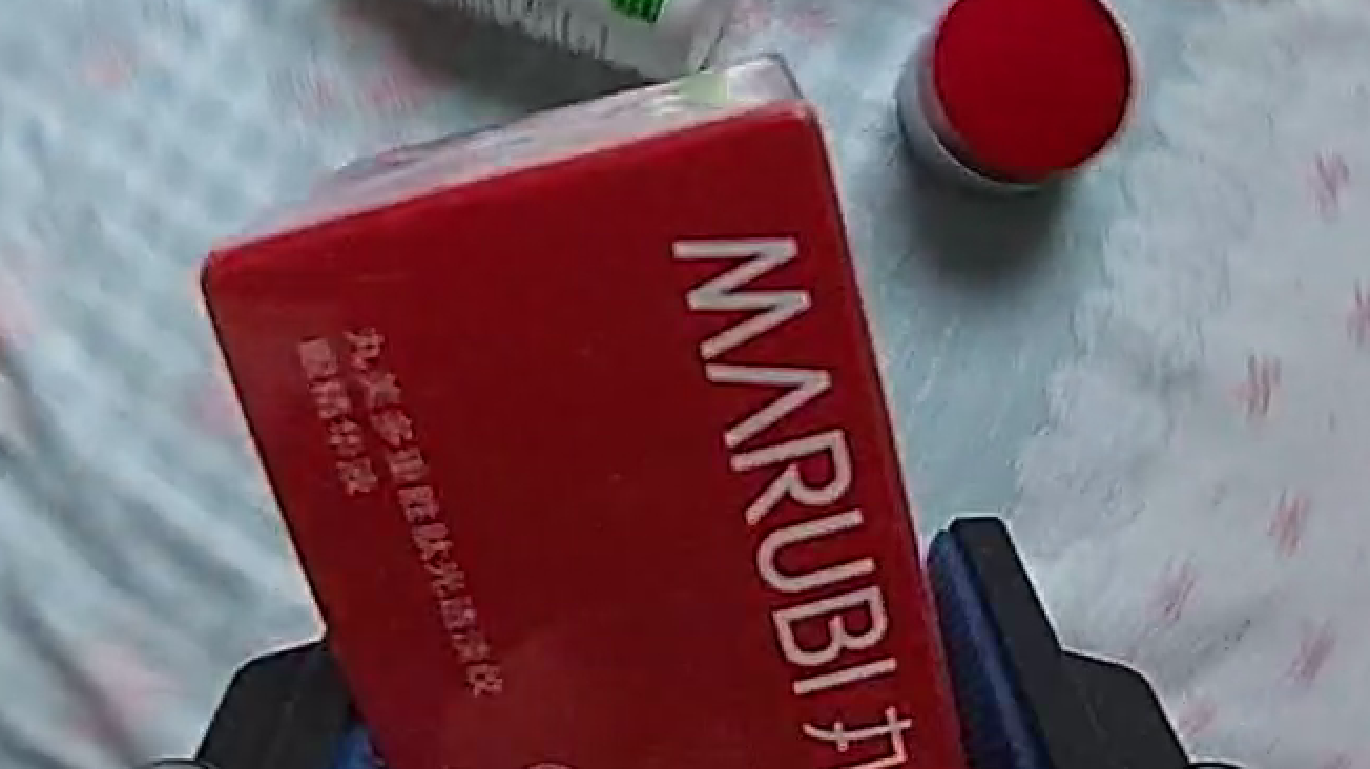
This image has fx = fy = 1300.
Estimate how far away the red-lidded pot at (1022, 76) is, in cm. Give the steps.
True span ≈ 5.5 cm
Edge pixels: (933, 27), (1106, 146)
Span in the image = √((1106 − 933)² + (146 − 27)²) = 210 px
Depth = focal length × true span ÷ span in the image = 1300 × 5.5 ÷ 210 = 34.0 cm
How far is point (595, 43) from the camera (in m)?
0.347
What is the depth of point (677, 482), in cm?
8.1
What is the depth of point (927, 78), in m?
0.334
